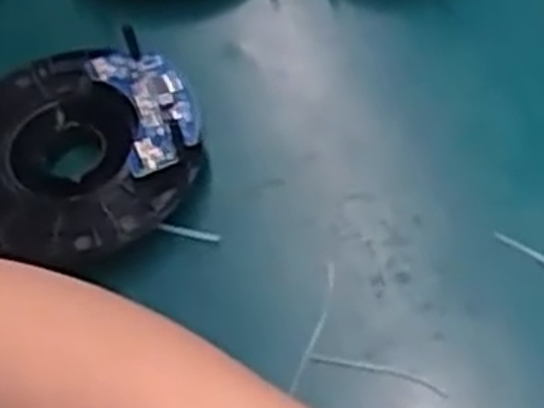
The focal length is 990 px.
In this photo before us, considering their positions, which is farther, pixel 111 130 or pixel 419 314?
pixel 111 130

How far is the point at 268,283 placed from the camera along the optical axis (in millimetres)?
387

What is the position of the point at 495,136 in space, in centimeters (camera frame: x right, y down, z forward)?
(9.3, -2.8, 40.5)

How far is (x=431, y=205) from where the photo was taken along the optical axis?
1.296 feet

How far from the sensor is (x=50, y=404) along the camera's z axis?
12.32 inches

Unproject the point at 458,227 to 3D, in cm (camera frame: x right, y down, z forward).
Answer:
(7.3, 1.0, 38.9)

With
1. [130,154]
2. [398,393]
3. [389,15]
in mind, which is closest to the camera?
[398,393]

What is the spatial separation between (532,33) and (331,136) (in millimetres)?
104

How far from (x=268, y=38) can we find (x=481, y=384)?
193 mm

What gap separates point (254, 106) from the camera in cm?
43.6

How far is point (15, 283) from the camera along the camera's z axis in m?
0.337

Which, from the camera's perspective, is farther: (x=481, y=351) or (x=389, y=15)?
(x=389, y=15)

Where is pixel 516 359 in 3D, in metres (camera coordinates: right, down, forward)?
(0.089, 0.057, 0.358)

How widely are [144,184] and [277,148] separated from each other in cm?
5.7

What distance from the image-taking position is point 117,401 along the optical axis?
1.016 ft

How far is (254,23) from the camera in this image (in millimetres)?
470

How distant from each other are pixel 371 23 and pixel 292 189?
100 mm

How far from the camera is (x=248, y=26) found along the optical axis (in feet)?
1.535

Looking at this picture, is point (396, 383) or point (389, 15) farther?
point (389, 15)

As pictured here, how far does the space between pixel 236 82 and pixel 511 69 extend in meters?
0.122

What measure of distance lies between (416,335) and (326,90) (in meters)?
0.121

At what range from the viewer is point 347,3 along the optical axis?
467 mm

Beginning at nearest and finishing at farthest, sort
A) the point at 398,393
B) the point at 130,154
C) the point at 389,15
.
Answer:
the point at 398,393
the point at 130,154
the point at 389,15
